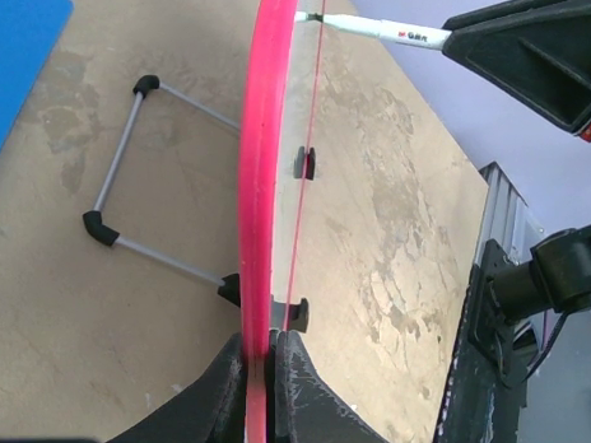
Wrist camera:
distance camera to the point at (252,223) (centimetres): 9.9
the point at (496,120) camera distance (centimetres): 85.2
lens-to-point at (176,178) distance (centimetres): 41.1
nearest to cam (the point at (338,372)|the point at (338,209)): point at (338,372)
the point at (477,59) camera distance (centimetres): 28.3
